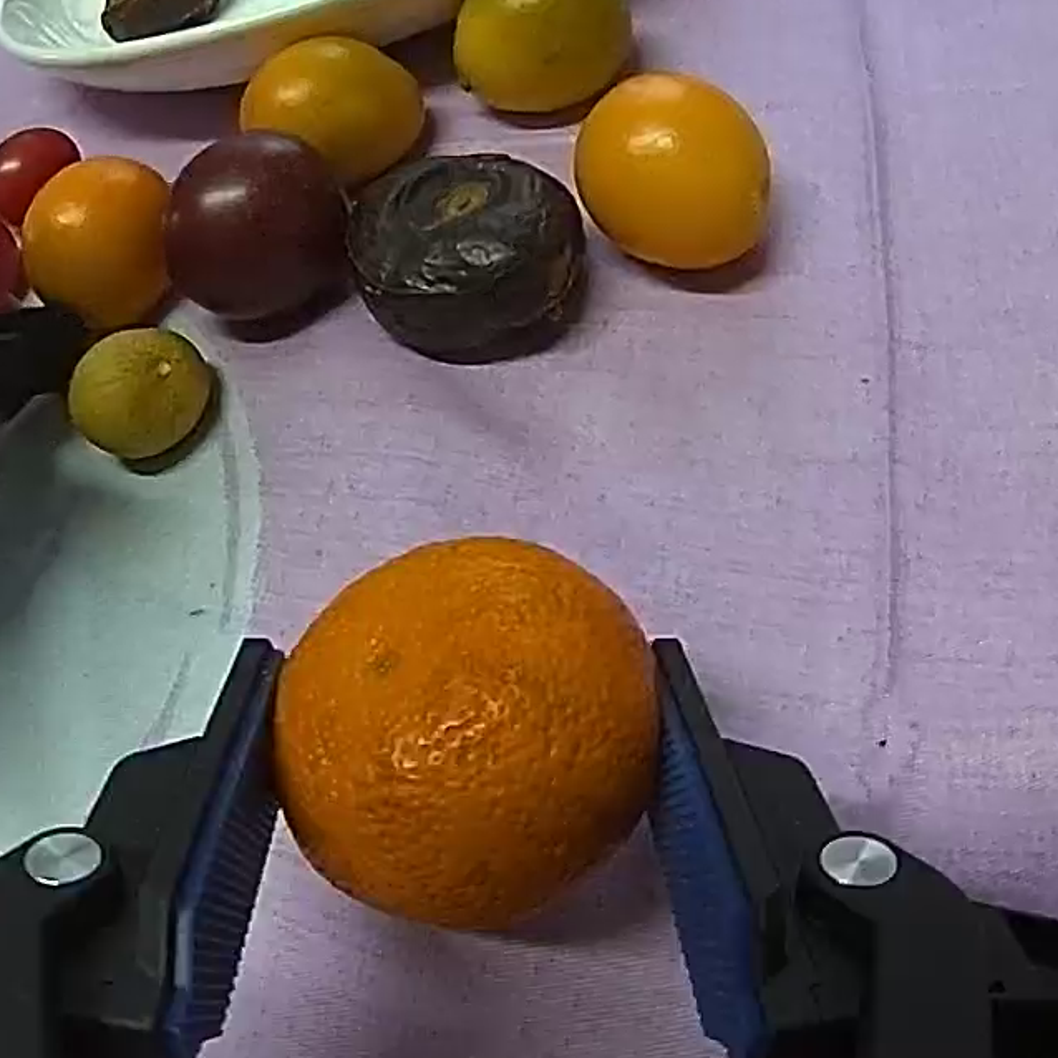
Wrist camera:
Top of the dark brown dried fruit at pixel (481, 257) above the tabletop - 0.8 in
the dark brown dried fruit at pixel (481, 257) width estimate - 1.7 in
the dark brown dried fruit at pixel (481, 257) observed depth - 6.9 in
